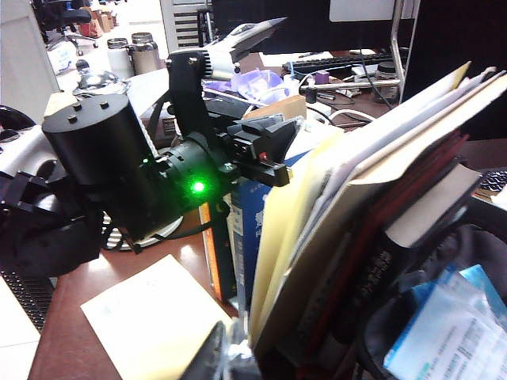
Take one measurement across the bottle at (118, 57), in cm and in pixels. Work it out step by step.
Physical size ≈ 5.6 cm
Opposite edges: (108, 60), (129, 56)
Size in pixels = √((129 − 108)² + (60 − 56)²) = 21 px
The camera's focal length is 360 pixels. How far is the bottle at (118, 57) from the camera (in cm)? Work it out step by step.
Distance from the camera = focal length × physical size / size in pixels = 360 × 5.6 / 21 = 96.0 cm
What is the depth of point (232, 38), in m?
0.68
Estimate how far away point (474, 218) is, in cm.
37.8
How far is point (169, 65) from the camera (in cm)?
29.9
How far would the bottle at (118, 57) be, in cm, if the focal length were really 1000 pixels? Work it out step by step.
Distance from the camera = focal length × physical size / size in pixels = 1000 × 5.6 / 21 = 266.7 cm
